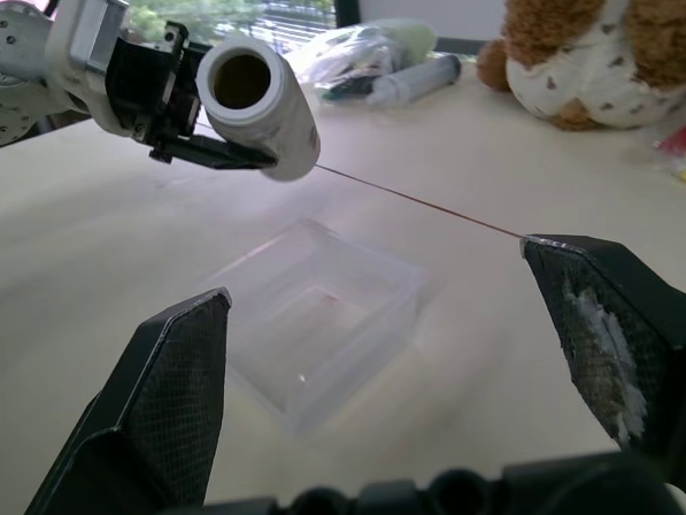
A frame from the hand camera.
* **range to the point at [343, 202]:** 15.6 in
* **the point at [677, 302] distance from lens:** 2.5 in
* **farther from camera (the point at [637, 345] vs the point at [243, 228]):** the point at [243, 228]
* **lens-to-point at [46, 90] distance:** 10.1 in
